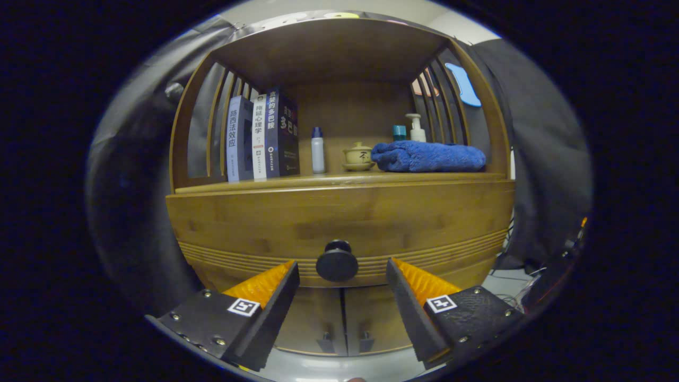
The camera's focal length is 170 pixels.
> how far the small white bottle at (317, 150) from the pump bottle at (416, 128)
I need it in inches. A rough figure will do.
Somewhere around 11 inches.
> Range to the round black knob at (336, 260) in inches? A rough figure will do.
Close to 6 inches.
